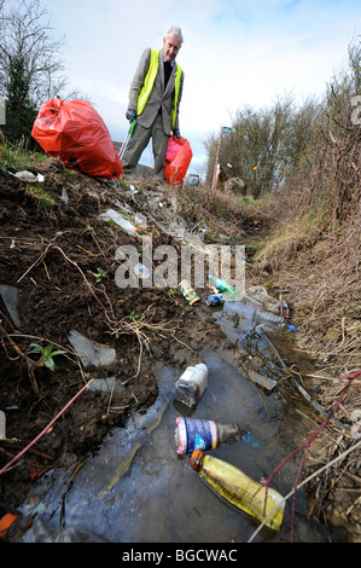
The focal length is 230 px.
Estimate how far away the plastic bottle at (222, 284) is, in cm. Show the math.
Endpoints: (208, 276), (235, 292)
Actual span: about 36.0 cm
Span in the image = sqrt((235 - 208)^2 + (292 - 276)^2) = 31 px
Distance from the camera = focal length * actual span / span in the image = 230 * 36.0 / 31 = 267.1 cm
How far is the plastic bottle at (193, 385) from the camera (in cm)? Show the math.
Endpoints: (204, 363), (180, 402)
Actual span: about 26.4 cm
Span in the image = sqrt((204 - 180)^2 + (402 - 363)^2) = 46 px
Distance from the camera = focal length * actual span / span in the image = 230 * 26.4 / 46 = 132.0 cm
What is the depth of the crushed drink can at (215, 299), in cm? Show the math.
Endpoints: (205, 300), (224, 300)
Actual span: about 18.9 cm
Span in the image = 224 - 205 = 19 px
Distance from the camera = focal length * actual span / span in the image = 230 * 18.9 / 19 = 228.8 cm
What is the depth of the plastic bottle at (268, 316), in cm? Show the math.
Endpoints: (254, 316), (286, 321)
Actual span: about 30.9 cm
Span in the image = sqrt((286 - 254)^2 + (321 - 316)^2) = 32 px
Distance from the camera = focal length * actual span / span in the image = 230 * 30.9 / 32 = 222.1 cm
